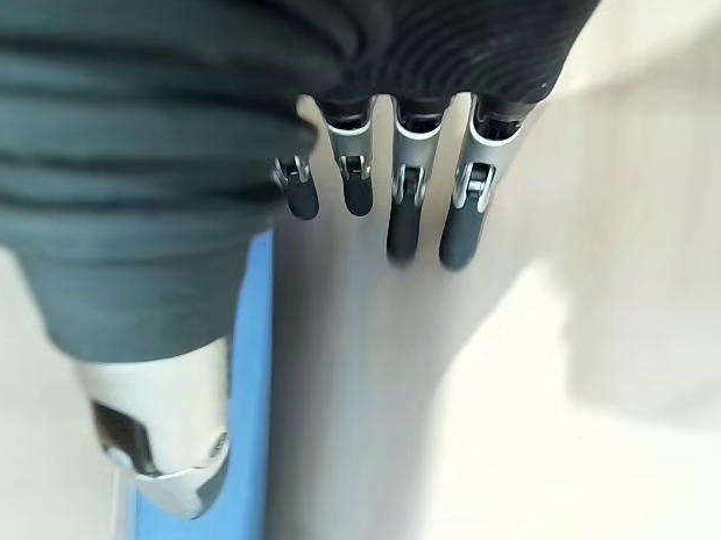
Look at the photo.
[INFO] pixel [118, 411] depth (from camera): 0.066 m.
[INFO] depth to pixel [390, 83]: 0.078 m.
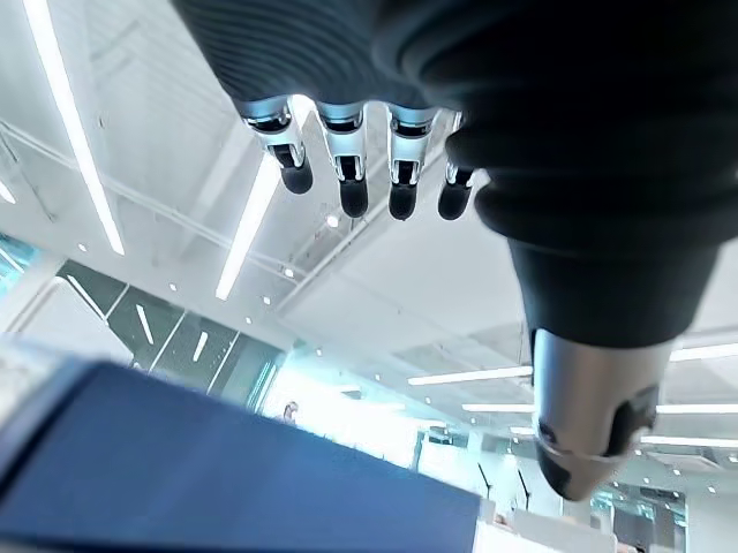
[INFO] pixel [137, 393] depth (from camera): 0.078 m.
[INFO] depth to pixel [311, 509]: 0.088 m.
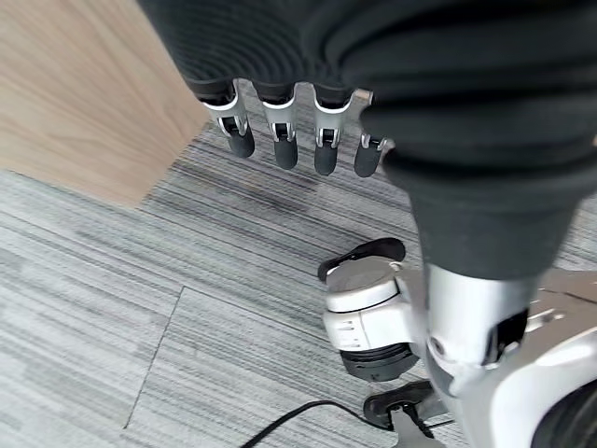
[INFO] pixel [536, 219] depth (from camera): 0.051 m.
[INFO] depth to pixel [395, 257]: 0.532 m.
